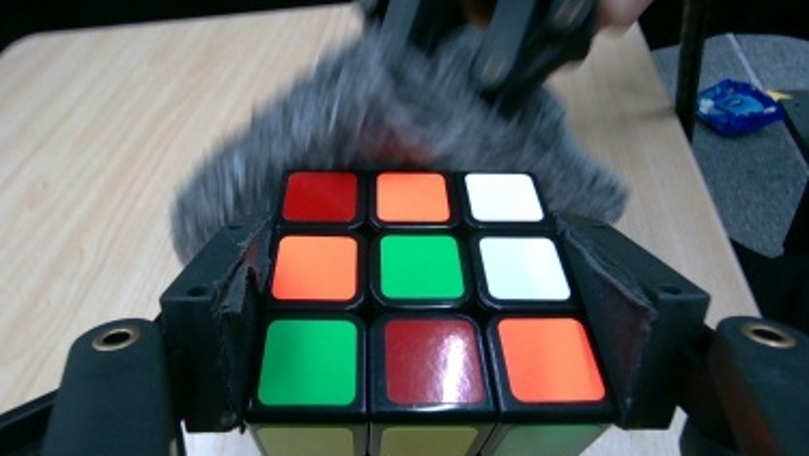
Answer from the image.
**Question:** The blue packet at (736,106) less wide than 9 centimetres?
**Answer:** no

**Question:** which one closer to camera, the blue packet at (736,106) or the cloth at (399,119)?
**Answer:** cloth

